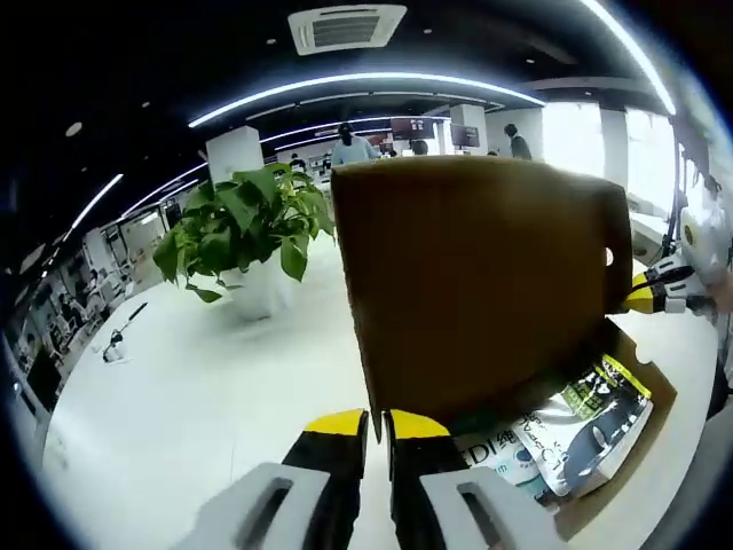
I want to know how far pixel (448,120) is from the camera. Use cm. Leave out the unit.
464.6
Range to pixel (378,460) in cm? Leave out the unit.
21.0
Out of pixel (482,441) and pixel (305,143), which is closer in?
pixel (482,441)
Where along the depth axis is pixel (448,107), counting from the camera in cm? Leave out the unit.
437.8
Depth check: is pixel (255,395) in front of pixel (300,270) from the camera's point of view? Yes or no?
yes
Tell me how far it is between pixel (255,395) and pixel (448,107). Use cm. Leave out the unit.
664.6
